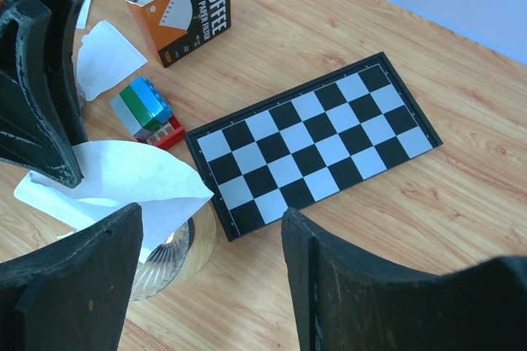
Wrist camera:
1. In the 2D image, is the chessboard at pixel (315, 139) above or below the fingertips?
Above
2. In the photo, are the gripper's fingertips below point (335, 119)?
Yes
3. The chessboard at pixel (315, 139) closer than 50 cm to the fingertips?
Yes
